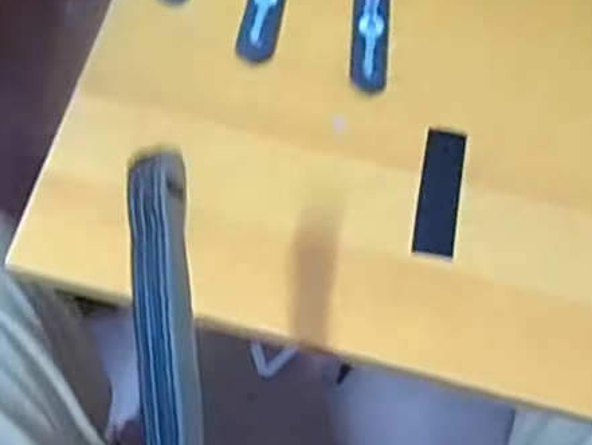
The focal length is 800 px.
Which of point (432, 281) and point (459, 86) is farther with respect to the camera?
point (459, 86)

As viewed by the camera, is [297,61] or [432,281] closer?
[432,281]

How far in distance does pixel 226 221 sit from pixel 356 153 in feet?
0.246

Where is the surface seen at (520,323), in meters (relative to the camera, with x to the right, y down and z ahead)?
(0.101, 0.046, 0.371)

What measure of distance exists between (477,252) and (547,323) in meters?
0.044

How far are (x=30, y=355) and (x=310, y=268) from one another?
5.86 inches

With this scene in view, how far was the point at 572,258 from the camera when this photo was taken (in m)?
0.381

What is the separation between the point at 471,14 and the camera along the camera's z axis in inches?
16.87

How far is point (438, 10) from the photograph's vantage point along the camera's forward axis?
43.1cm

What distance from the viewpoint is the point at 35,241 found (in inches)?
14.09

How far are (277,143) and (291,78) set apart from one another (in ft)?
0.127

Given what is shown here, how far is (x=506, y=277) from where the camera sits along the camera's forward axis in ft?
1.238

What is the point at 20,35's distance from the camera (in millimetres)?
581

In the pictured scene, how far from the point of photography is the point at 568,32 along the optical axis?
0.413 m

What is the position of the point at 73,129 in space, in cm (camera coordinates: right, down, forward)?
(-11.0, -4.6, 38.6)

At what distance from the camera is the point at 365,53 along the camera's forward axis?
0.418m

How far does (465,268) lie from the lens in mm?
377

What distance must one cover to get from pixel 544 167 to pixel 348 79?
0.105 m

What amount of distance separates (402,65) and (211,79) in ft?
0.325

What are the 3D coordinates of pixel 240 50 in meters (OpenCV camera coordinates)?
(-0.029, -0.089, 0.414)
